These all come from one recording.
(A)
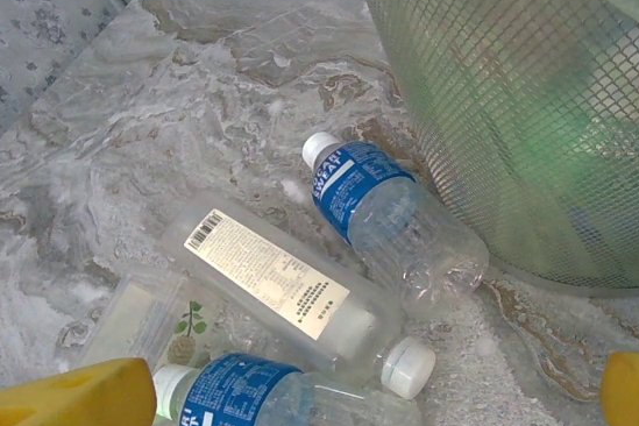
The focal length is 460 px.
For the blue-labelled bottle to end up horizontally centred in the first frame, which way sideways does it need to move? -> left
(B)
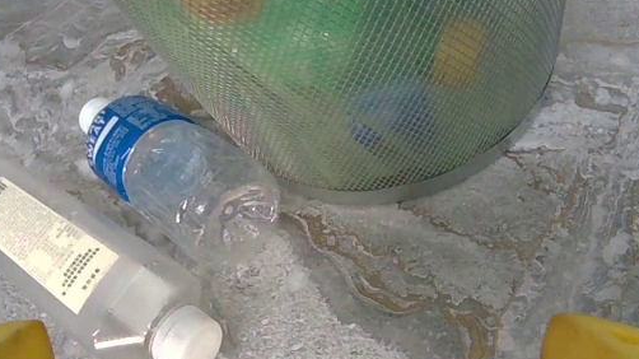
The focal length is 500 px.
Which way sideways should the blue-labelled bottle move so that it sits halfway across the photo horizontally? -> right
